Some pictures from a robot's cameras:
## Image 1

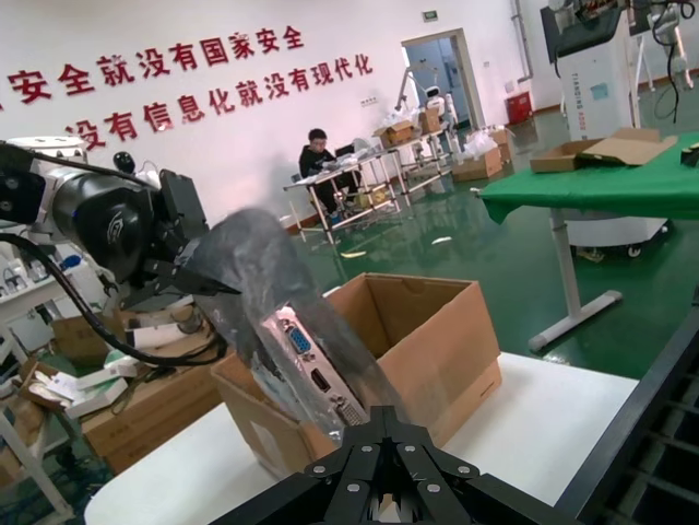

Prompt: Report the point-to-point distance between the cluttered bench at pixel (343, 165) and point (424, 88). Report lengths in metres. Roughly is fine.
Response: 2.9 meters

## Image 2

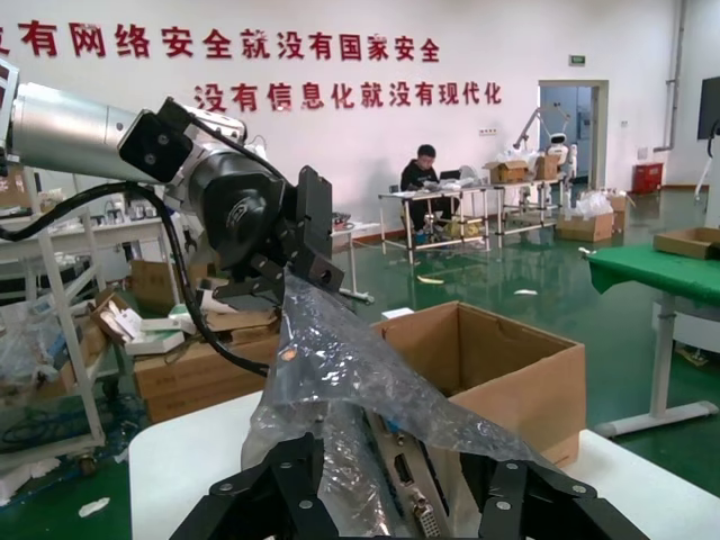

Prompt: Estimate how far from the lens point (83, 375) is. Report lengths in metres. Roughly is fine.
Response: 1.6 meters

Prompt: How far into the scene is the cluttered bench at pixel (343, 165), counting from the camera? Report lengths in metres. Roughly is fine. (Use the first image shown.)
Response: 4.5 meters

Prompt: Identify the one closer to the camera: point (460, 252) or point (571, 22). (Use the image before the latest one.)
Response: Point (571, 22)

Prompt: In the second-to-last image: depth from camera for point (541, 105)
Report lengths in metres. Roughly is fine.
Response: 7.4 meters

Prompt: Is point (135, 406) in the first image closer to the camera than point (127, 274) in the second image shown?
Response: Yep

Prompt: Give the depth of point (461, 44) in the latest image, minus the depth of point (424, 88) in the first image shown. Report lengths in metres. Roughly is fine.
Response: -1.0 meters

